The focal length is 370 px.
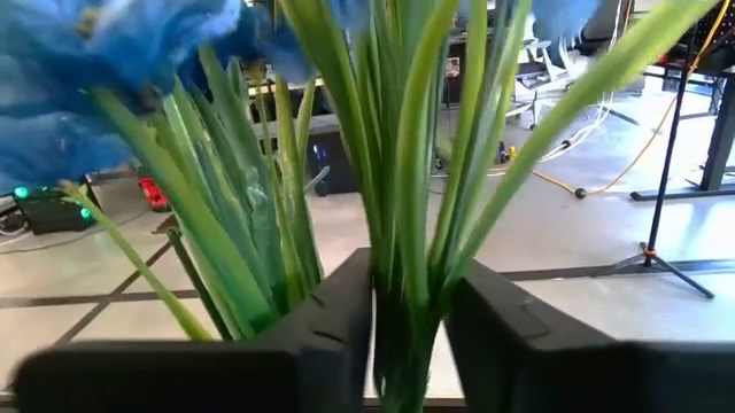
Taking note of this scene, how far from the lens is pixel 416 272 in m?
0.09

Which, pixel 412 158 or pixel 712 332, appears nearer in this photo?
pixel 412 158

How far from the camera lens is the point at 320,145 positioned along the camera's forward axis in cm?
262.8

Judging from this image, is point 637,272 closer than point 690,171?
Yes

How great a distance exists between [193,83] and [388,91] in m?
0.05

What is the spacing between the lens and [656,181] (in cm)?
226.7

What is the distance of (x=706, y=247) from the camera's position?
1.69 m

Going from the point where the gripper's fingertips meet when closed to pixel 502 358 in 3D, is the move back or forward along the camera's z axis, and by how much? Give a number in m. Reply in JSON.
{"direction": "back", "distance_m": 0.043}

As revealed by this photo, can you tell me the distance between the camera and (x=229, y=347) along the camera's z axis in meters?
0.04

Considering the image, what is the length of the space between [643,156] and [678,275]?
1417 millimetres

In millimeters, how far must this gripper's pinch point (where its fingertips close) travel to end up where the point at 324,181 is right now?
2668

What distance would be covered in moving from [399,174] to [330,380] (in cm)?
4.8

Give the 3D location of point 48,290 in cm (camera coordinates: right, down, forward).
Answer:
(-185.9, 49.8, 216.0)

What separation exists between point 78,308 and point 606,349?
2.53 meters

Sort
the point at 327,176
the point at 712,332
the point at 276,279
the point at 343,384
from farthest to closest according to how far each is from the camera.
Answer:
the point at 327,176 → the point at 712,332 → the point at 276,279 → the point at 343,384

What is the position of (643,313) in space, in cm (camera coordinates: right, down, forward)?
(104.5, 40.7, 138.9)

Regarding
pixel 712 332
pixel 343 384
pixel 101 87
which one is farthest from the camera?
pixel 712 332

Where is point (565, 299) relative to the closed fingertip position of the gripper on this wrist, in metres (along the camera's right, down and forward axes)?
(0.804, 0.366, 1.404)

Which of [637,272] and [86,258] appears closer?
[637,272]

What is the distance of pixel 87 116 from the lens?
85 millimetres

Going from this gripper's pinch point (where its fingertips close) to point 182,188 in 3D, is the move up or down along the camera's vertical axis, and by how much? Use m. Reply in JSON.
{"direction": "up", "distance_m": 0.023}

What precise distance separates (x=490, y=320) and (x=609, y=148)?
3381mm

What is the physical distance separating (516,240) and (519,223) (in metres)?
0.20

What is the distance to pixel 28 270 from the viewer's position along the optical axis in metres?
2.42

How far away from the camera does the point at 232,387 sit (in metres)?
0.04

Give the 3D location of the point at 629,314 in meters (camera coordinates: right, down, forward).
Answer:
(0.995, 0.412, 1.393)

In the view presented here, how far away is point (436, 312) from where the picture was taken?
0.09 metres
